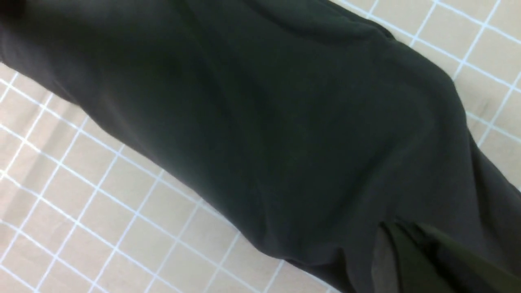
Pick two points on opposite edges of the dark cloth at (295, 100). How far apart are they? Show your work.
Physical span ≈ 21.7 cm
Edges: (216, 208), (357, 16)
Apparent span = √((357 − 216)² + (208 − 16)²) = 238 px
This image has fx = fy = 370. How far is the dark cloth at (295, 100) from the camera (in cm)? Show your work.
Depth = focal length × physical span / apparent span = 370 × 21.7 / 238 = 33.7 cm
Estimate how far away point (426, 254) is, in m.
0.10
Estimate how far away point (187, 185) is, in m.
0.34
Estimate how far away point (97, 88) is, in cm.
33.4
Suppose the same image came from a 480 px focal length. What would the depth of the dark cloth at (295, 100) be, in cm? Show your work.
Depth = focal length × physical span / apparent span = 480 × 21.7 / 238 = 43.8 cm
